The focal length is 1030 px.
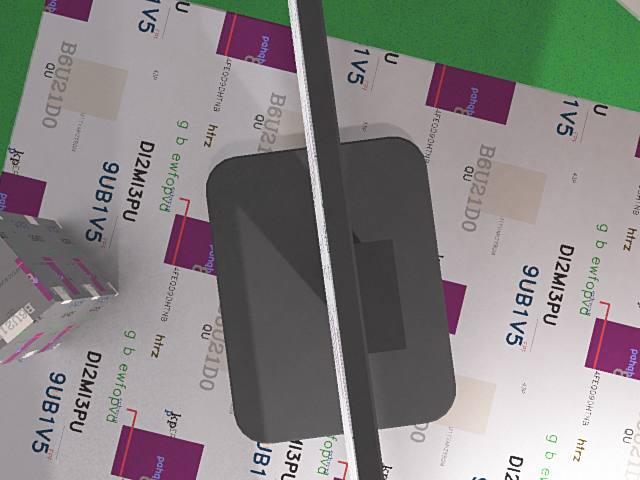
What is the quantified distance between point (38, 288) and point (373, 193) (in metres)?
0.280

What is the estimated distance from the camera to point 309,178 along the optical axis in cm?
78.3

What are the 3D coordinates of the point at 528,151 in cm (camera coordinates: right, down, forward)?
(16.1, -6.8, 79.4)

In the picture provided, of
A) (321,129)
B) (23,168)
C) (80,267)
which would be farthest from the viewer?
(23,168)

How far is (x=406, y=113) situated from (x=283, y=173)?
0.106 m

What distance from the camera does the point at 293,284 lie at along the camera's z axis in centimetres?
78.0

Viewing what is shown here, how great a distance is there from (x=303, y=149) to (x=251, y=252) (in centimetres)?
8.8

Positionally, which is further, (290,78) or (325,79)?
(290,78)

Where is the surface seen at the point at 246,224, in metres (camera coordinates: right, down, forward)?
(-0.056, -0.012, 0.781)

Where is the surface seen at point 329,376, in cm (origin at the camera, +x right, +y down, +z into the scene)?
(0.7, 10.3, 77.9)

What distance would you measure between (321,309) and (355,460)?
447mm

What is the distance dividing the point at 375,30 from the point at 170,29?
2.907ft

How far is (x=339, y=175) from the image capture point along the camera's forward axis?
0.327m

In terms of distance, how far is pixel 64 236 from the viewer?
77.2 centimetres

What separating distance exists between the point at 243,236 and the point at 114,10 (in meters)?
0.202

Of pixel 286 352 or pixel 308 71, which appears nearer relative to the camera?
pixel 308 71

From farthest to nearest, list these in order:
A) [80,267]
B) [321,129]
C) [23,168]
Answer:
[23,168]
[80,267]
[321,129]

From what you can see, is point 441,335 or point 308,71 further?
point 441,335

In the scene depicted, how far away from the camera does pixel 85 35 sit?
0.795 meters

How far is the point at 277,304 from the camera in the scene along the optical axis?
780 millimetres

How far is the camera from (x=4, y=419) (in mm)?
787

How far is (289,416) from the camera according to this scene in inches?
30.62

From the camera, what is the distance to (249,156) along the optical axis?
0.783 m
